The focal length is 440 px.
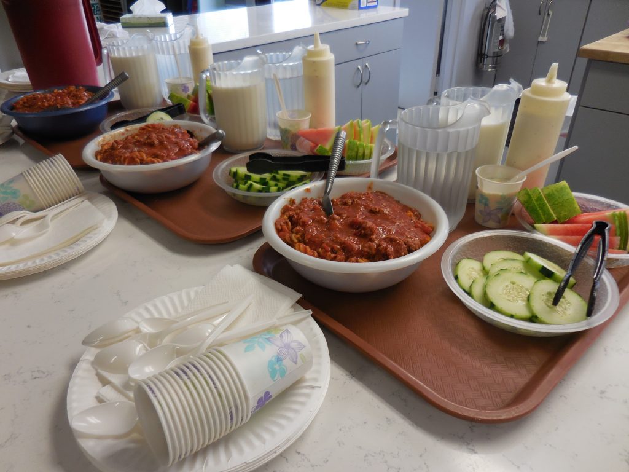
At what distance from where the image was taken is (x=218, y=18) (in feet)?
9.52

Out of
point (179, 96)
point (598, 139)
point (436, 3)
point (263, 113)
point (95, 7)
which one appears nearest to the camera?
point (263, 113)

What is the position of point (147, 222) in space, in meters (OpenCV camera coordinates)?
(-0.41, -0.03, 1.06)

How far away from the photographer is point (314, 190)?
0.91 metres

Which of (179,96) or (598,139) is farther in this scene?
(598,139)

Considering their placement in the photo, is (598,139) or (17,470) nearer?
(17,470)

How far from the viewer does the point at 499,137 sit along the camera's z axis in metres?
0.97

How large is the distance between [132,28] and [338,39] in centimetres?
120

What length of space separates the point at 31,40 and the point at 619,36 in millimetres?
2503

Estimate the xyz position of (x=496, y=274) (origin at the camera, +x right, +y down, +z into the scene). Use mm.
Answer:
(303, 64, 723)

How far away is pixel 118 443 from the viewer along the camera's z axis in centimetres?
50

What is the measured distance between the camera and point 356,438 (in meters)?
0.56

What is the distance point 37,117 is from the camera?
52.3 inches

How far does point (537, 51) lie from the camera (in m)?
3.85

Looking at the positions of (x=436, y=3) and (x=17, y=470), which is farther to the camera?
(x=436, y=3)

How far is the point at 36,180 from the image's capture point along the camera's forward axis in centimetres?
101

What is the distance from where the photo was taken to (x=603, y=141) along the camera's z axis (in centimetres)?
202

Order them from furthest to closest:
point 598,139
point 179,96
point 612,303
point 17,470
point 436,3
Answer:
point 436,3
point 598,139
point 179,96
point 612,303
point 17,470

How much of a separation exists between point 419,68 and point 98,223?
149 inches

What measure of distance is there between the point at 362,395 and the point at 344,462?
0.33 ft

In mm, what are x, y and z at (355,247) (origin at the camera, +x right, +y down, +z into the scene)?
(71, 21, 749)

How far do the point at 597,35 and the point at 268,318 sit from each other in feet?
13.2

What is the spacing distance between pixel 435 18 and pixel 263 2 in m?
1.87
